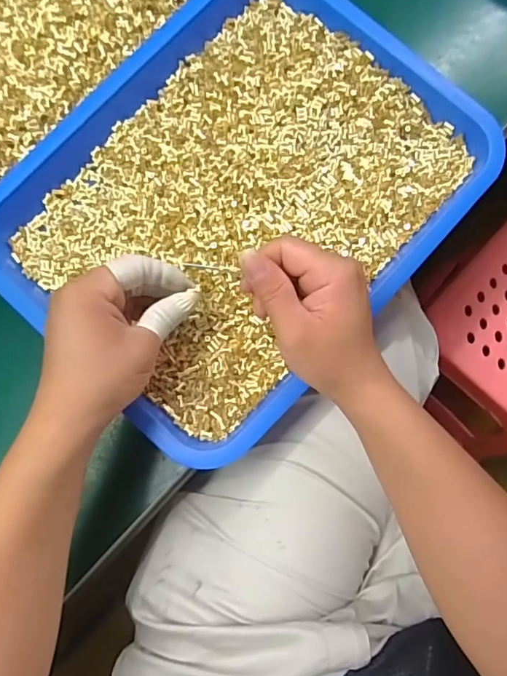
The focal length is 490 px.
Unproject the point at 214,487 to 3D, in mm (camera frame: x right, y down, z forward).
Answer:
(-34, 140, 463)

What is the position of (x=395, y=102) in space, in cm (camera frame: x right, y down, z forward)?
(12.7, -20.9, 42.8)

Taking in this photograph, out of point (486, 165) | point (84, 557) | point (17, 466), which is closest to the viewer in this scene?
point (17, 466)

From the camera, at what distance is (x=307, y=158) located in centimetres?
43.4

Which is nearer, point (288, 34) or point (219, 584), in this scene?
point (219, 584)

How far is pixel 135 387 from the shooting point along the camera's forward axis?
0.339 m

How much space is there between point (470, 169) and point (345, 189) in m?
0.109

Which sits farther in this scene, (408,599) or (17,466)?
(408,599)

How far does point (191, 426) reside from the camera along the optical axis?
0.402m

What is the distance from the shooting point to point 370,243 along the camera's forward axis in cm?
41.2

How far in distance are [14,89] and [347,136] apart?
11.53 inches

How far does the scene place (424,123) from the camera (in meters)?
0.427

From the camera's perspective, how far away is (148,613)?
0.412m

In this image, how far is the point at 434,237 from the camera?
39.2cm

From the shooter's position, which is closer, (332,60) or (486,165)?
(486,165)

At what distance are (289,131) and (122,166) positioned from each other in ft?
0.498

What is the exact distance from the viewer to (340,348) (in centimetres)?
31.1

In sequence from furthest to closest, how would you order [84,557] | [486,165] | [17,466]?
1. [84,557]
2. [486,165]
3. [17,466]

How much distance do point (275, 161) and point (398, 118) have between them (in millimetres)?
117

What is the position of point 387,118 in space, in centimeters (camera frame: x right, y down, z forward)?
(12.1, -19.5, 43.0)

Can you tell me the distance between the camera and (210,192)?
432 mm

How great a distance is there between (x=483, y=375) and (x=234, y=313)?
19.30 inches

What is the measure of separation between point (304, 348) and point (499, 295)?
55.9 centimetres
